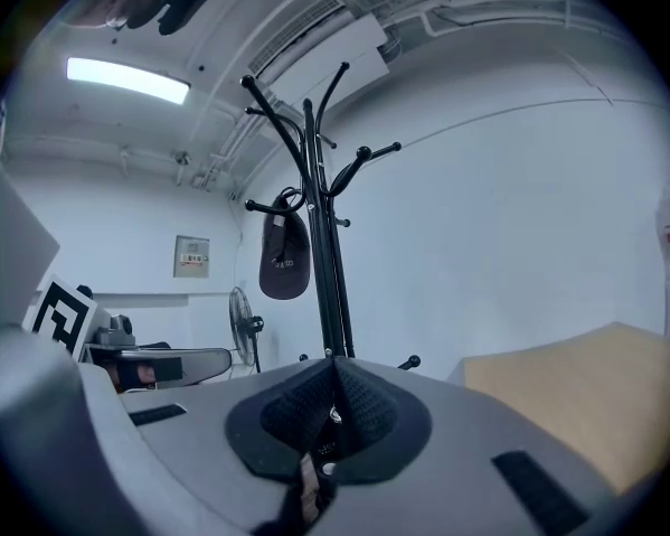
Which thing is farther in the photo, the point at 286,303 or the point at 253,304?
the point at 253,304

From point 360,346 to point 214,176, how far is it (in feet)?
9.212

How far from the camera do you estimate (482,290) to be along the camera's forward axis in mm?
781

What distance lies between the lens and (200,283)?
70.76 inches

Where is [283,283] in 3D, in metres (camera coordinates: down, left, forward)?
(0.042, 0.141, 0.450)

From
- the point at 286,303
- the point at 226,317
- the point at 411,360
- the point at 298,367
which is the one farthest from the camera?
the point at 226,317

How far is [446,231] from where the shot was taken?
92.2 cm

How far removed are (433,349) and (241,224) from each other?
2.835m

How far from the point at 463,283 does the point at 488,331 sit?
0.319 metres

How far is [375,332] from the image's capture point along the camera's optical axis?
1121 millimetres

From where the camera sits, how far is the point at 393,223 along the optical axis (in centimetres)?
112.2

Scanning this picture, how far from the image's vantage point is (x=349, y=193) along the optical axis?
134.6 cm

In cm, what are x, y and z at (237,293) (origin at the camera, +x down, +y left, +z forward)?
(27.1, 104.5, 166.0)

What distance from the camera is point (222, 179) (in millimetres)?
2076

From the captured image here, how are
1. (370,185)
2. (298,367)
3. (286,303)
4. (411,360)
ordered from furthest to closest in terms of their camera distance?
(286,303) → (370,185) → (411,360) → (298,367)

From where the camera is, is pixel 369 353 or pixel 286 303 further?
pixel 286 303

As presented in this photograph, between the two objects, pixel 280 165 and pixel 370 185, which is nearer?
pixel 370 185

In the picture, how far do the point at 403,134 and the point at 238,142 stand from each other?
189.9 cm

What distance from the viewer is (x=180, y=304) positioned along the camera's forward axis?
5.122 feet

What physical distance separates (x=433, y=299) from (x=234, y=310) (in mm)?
1901

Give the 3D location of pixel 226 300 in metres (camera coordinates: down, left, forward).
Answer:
(0.426, 1.456, 2.022)

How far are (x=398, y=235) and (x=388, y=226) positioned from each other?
9.9 centimetres

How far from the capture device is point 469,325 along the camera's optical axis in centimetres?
80.3
